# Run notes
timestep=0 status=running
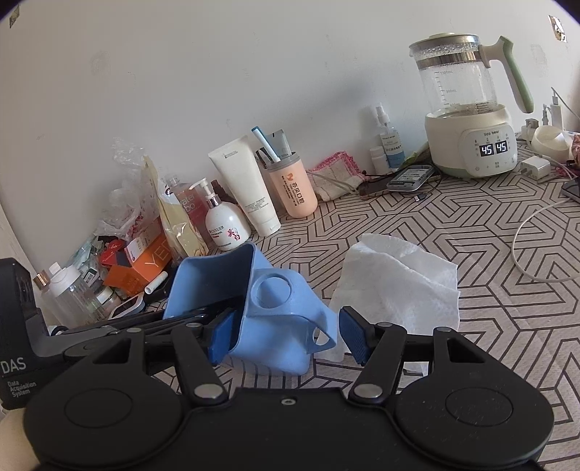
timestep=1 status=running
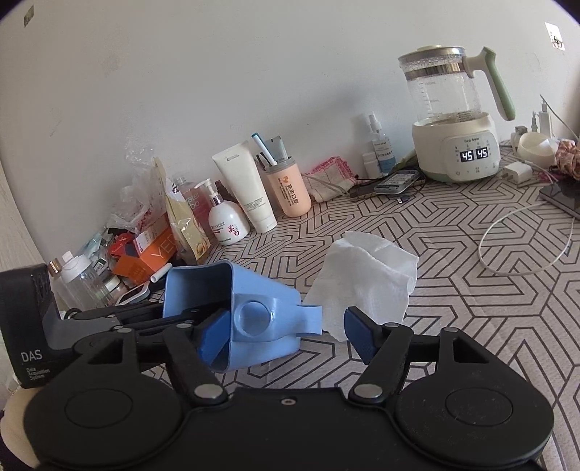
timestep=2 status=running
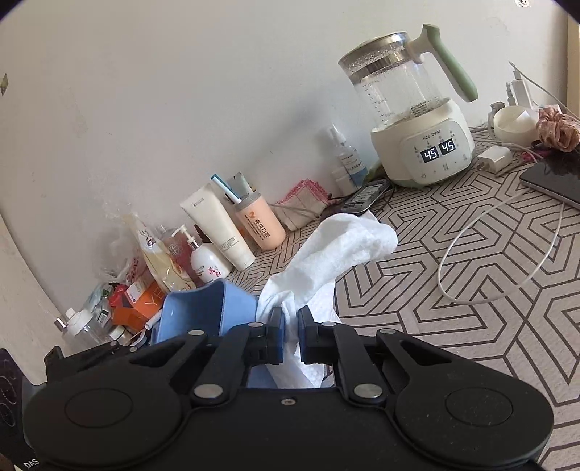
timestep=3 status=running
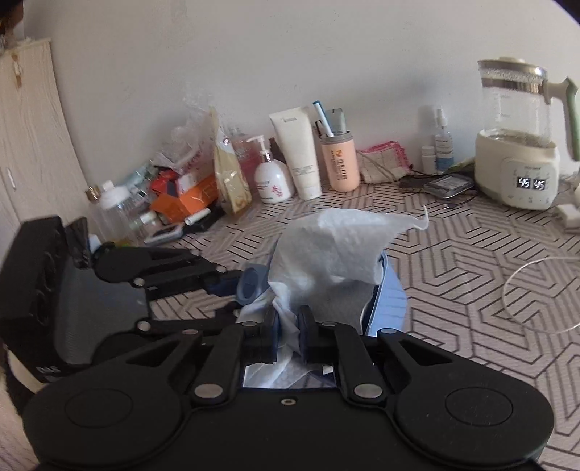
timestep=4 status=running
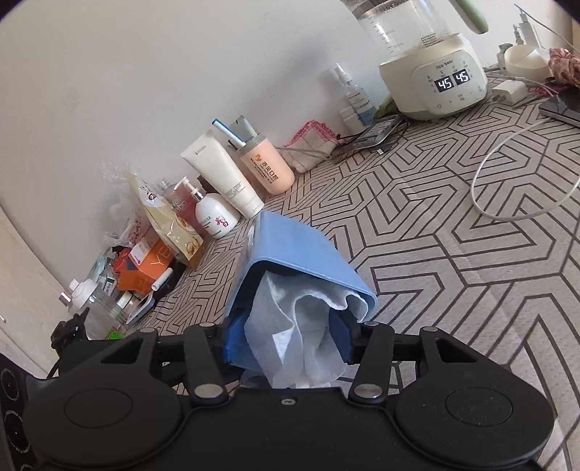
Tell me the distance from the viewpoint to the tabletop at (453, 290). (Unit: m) 0.142 meters
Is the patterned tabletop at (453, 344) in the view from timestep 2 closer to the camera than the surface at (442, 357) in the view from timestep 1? no
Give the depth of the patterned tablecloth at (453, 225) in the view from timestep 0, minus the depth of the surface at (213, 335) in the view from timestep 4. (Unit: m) 0.186 meters
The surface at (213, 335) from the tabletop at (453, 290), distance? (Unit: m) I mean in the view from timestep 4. 0.137 meters
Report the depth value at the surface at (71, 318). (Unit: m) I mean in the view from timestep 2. 0.470 meters
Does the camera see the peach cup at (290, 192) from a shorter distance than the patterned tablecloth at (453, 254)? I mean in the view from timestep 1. no
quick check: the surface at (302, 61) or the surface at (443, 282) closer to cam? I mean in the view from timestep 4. the surface at (443, 282)
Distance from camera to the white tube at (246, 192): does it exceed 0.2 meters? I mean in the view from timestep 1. yes
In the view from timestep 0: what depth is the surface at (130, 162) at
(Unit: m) 0.432 meters
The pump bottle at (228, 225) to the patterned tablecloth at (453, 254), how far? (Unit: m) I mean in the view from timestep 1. 0.417 meters
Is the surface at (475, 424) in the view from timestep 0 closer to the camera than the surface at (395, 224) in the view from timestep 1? yes
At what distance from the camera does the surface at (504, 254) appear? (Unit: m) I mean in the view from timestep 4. 0.129 meters
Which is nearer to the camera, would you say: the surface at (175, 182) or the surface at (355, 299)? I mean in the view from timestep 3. the surface at (355, 299)
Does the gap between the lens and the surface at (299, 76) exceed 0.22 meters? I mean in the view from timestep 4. yes
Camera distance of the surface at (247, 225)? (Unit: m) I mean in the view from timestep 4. 0.497 meters
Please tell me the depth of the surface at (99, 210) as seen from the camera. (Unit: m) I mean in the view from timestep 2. 0.664 meters
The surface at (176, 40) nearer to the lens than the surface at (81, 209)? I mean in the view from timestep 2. yes
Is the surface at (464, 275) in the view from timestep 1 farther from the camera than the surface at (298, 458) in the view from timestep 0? yes
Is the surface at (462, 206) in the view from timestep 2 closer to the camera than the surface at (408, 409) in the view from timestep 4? no
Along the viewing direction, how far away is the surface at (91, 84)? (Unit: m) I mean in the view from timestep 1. 0.508 meters
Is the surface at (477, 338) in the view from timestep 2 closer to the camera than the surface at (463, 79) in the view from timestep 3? yes
